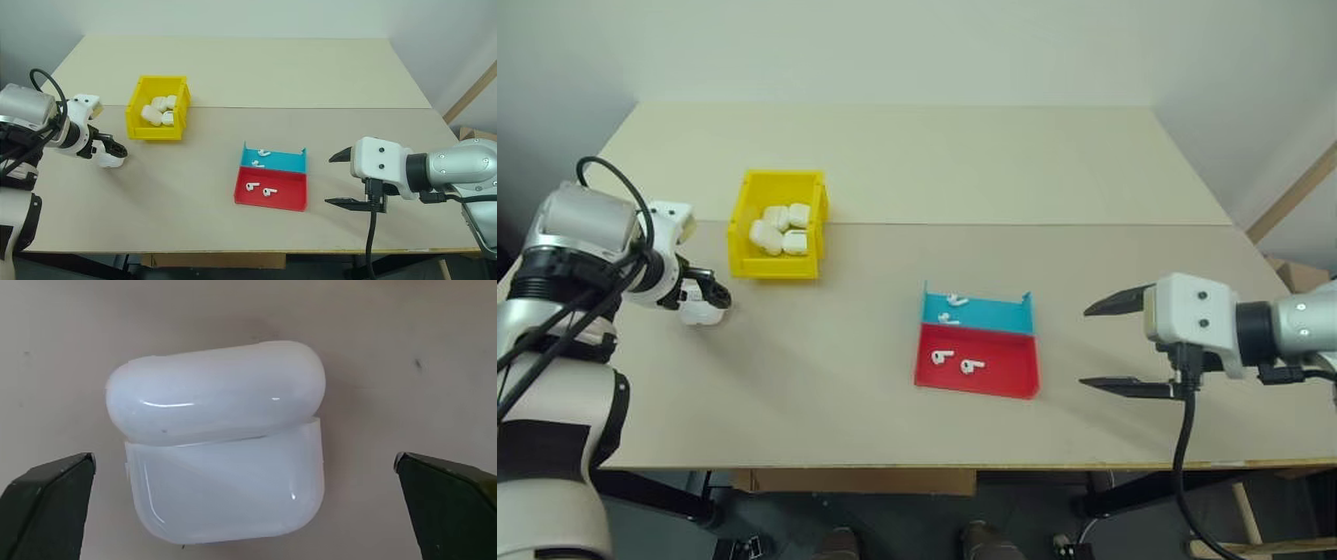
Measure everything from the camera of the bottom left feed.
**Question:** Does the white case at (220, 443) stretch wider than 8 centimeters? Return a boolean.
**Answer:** False

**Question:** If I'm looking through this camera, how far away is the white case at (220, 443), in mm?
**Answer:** Around 110 millimeters.

